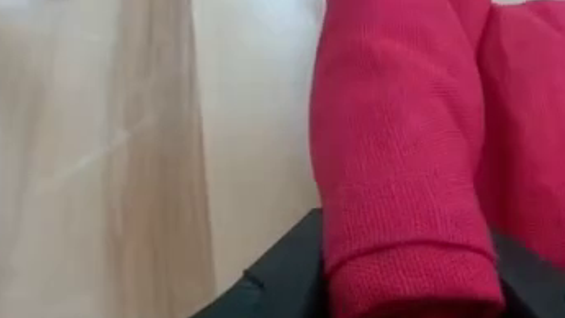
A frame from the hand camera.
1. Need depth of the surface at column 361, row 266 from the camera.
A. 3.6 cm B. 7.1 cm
B. 7.1 cm
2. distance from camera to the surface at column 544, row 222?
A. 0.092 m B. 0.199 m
A. 0.092 m
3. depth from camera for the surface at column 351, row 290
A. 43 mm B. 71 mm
B. 71 mm
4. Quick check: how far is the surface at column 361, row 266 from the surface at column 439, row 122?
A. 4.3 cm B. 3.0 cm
B. 3.0 cm
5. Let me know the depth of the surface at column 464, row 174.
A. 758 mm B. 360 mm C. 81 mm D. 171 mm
C. 81 mm
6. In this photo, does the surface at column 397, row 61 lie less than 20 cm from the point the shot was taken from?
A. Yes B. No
A. Yes
